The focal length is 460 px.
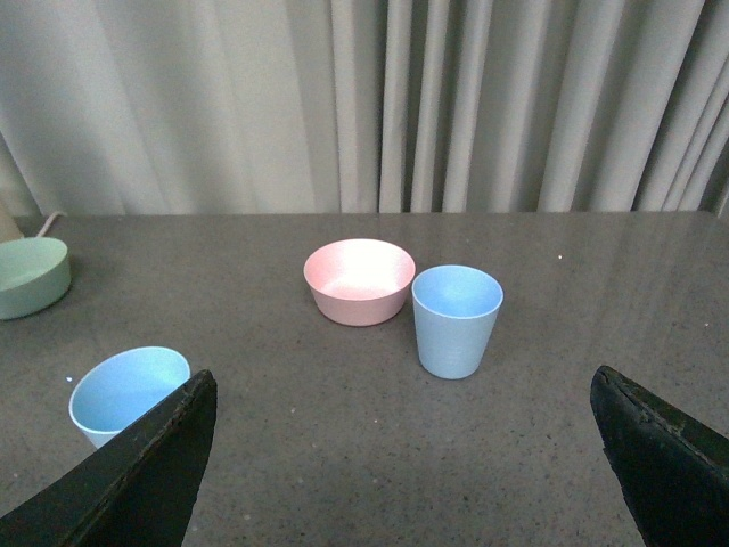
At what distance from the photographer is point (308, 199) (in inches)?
27.83

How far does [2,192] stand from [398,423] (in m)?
0.74

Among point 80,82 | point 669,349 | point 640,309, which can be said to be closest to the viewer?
point 669,349

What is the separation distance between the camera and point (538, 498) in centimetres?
31.9

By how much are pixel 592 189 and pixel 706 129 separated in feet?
0.51

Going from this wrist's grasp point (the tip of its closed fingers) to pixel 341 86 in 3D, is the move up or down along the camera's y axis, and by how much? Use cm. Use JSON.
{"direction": "up", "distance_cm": 27.4}

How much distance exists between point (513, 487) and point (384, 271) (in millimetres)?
273

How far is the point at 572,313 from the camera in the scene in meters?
0.49

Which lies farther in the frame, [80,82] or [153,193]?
[153,193]

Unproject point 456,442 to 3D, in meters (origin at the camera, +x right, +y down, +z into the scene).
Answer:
(0.072, 0.130, 0.358)

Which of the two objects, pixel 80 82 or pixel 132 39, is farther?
pixel 80 82

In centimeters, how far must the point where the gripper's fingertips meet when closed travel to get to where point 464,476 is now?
27.2

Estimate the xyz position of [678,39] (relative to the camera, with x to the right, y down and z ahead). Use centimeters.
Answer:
(37.5, -28.7, 53.8)

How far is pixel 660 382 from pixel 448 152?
40.2 cm

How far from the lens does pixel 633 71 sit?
0.59m

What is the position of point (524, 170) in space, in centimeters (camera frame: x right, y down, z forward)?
(24.3, -16.5, 68.8)

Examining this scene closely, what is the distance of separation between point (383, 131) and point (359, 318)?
29.5 centimetres

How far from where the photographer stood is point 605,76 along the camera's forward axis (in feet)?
1.91

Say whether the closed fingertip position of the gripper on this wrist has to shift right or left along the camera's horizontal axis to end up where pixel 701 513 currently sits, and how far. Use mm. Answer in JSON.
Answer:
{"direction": "right", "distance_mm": 45}

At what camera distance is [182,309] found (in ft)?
1.67

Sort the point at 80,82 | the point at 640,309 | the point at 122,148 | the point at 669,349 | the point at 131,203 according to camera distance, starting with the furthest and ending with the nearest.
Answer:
the point at 131,203 → the point at 122,148 → the point at 80,82 → the point at 640,309 → the point at 669,349

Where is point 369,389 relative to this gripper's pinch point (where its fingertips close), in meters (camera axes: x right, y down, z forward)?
(-0.004, 0.076, 0.307)

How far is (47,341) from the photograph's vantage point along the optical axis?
0.47 metres

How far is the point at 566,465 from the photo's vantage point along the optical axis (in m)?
0.34

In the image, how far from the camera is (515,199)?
0.71 metres

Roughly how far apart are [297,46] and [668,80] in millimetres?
471

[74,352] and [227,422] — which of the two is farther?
[74,352]
